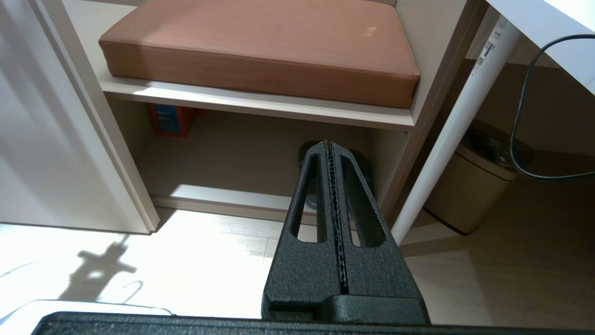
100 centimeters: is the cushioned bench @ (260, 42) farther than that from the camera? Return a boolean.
false
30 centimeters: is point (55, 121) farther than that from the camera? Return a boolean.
true
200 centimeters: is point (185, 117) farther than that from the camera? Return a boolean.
false
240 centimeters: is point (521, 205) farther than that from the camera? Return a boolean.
false
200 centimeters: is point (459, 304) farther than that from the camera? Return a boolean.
false
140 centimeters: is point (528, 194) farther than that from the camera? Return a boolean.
false
